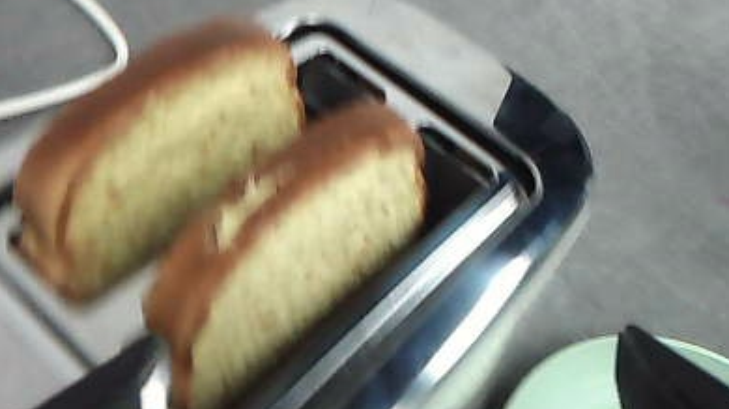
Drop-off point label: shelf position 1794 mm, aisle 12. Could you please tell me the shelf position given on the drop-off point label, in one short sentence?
The shelf position is 1794 mm.

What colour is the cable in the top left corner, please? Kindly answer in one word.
White

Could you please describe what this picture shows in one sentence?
Two thick slices of bread with brown crusts are sitting in the slots of a shiny toaster on a grey surface, with part of a pale green dish and dark gripper fingertips at the bottom edge.

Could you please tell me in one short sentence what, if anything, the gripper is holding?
The gripper doesn't appear to be holding anything.

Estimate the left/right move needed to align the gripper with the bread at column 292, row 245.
left by 3.0 cm

